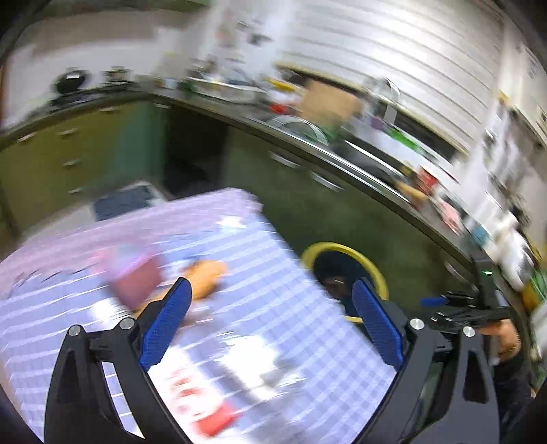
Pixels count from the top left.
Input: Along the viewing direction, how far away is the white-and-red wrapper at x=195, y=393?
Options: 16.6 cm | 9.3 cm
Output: 16.6 cm
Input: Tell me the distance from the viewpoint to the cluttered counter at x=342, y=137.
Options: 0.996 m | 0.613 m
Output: 0.996 m
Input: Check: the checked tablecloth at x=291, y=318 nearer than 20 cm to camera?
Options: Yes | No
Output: No
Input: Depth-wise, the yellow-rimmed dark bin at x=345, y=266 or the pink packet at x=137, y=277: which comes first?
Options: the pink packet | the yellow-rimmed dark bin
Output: the pink packet
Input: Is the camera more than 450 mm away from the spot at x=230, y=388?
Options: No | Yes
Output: No
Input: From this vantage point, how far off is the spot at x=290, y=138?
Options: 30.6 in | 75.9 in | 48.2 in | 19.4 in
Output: 30.6 in
